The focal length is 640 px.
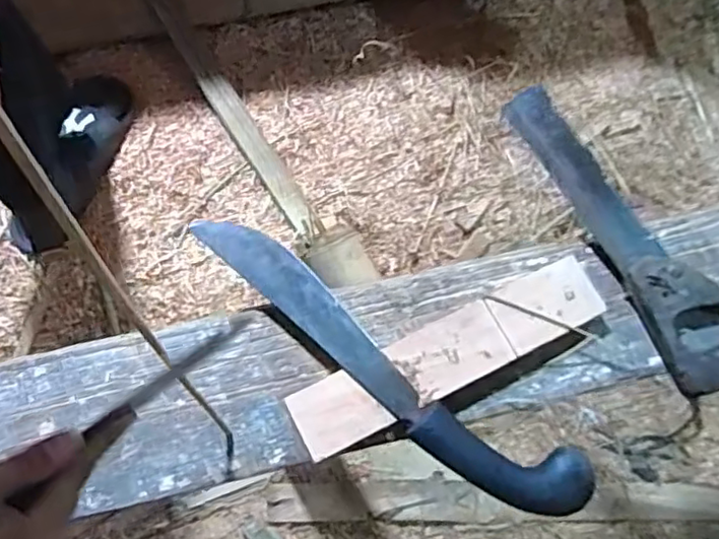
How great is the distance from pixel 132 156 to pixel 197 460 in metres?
0.558

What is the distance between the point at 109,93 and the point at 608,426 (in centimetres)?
95.0

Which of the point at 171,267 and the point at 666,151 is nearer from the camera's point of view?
the point at 171,267

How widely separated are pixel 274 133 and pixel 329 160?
0.092 meters

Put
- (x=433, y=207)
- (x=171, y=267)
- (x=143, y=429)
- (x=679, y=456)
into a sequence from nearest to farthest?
(x=143, y=429), (x=171, y=267), (x=433, y=207), (x=679, y=456)

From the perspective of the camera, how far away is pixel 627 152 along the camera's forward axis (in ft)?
3.749

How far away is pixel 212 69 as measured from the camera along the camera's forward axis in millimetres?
958

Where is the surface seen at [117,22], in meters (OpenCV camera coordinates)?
(-0.355, -0.362, 0.905)

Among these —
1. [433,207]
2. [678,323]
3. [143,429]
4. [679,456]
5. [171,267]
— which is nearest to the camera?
[143,429]

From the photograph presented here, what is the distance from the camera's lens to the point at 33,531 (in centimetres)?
34.2

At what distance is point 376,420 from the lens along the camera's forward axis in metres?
0.506

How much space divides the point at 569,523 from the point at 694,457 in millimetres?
249

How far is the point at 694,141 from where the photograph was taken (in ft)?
3.985

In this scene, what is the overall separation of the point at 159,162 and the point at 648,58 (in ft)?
2.903

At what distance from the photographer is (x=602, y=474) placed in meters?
1.099

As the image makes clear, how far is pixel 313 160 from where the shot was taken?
0.966 m

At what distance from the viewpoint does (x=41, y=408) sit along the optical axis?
0.474 metres

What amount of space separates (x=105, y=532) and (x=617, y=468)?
824mm

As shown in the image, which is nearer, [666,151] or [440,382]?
[440,382]

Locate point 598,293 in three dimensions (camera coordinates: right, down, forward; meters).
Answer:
(0.199, 0.021, 0.579)

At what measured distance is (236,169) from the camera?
0.932 metres

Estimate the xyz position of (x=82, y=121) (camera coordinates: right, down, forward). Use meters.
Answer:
(-0.378, -0.203, 0.836)

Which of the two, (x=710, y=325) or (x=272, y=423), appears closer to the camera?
(x=272, y=423)
